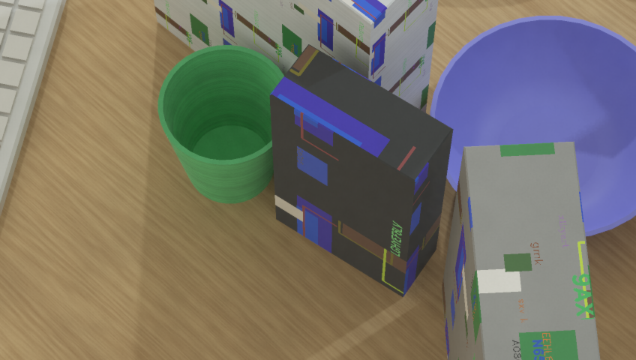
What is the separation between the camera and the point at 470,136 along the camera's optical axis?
120.3cm

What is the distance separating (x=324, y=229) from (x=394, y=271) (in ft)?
0.163

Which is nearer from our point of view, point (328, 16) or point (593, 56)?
point (328, 16)

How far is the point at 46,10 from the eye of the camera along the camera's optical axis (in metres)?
1.237

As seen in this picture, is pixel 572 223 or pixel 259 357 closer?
pixel 572 223

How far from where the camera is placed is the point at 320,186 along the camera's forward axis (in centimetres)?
110.1

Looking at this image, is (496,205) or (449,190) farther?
(449,190)

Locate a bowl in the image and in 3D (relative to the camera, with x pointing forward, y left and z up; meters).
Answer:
(550, 103), at (1.219, -0.147, 0.049)

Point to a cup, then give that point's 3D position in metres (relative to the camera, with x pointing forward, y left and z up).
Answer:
[222, 120], at (1.207, 0.060, 0.037)

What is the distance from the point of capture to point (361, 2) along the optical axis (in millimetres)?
1020

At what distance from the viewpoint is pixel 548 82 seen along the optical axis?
4.005ft

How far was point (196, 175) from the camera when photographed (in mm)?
1155

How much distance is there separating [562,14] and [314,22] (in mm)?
245

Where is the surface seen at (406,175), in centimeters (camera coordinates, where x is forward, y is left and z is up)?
(101.7, -4.6, 0.3)

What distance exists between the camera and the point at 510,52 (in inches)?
47.69

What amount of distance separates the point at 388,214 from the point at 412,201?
39 millimetres

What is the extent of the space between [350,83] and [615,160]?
236 millimetres

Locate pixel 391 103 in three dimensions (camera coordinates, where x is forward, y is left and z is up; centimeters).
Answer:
(103.5, -4.0, 4.1)

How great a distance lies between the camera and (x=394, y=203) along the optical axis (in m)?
1.056
